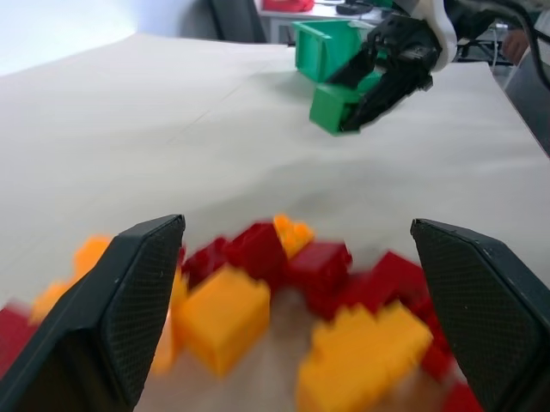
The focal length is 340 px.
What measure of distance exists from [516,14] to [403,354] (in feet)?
0.857

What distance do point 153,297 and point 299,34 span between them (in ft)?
2.055

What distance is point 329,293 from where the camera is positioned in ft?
0.622

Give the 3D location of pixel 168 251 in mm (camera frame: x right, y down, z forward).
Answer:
(-28, 12, 90)

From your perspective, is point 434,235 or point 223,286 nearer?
point 434,235

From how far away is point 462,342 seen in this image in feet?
0.250

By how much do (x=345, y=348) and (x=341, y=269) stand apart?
0.061 meters

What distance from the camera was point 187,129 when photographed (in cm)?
43.2

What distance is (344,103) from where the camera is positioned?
0.264 metres

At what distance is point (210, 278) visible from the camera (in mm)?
188

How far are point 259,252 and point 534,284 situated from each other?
142 millimetres

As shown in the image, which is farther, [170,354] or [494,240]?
[170,354]

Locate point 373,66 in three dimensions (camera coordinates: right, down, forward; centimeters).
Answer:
(8.4, -12.1, 28.9)

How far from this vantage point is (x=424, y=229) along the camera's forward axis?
97 millimetres

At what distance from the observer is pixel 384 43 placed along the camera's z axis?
0.860ft

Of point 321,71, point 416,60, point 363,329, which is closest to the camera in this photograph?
point 363,329

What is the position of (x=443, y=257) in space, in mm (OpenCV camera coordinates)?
(43, 13, 86)

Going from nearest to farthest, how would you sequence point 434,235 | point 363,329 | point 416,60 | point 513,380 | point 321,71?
1. point 513,380
2. point 434,235
3. point 363,329
4. point 416,60
5. point 321,71

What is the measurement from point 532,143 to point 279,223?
363 millimetres

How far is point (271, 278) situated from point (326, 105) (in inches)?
6.16

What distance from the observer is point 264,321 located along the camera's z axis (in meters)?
0.185

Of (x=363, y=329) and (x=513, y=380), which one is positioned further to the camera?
(x=363, y=329)

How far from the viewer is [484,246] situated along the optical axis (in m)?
0.073
